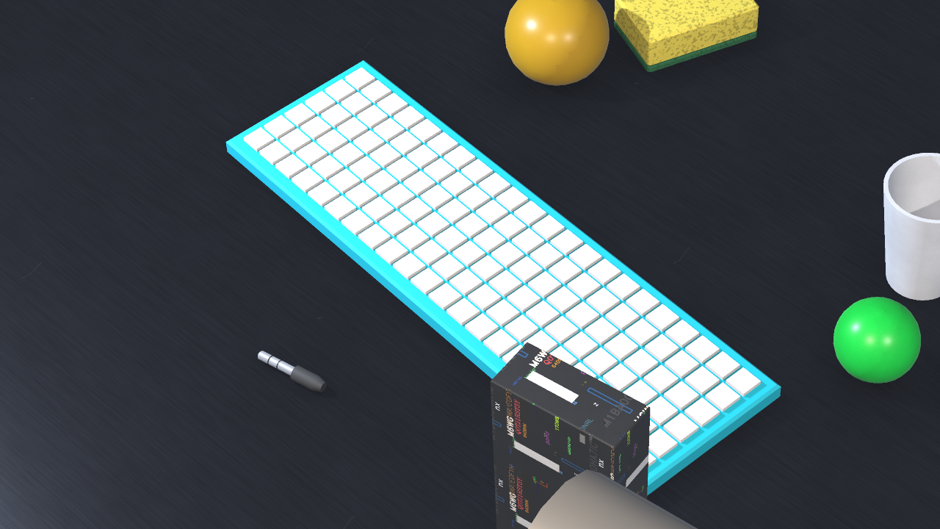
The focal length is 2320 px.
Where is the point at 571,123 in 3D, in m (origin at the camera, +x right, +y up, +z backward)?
(0.075, 0.104, -1.714)

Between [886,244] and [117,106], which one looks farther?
[117,106]

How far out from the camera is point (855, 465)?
1.490m

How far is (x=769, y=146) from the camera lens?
1691 mm

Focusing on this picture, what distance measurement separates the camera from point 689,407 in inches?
59.28

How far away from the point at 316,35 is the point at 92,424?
0.402 meters

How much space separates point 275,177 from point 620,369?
1.001ft

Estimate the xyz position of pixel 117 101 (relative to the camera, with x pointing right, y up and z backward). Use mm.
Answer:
(-266, 123, -1748)

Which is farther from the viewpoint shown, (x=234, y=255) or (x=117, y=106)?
(x=117, y=106)

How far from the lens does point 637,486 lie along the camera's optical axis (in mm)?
1328

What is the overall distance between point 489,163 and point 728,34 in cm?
22.5

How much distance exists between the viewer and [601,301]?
1.571 m

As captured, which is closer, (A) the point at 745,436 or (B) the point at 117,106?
(A) the point at 745,436

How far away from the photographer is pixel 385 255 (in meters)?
1.607

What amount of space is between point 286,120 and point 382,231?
0.449 feet

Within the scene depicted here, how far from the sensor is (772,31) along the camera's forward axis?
177.5 centimetres

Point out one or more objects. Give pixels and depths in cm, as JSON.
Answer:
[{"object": "keyboard", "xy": [495, 259], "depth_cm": 160.4}]

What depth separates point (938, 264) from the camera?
155.1 centimetres
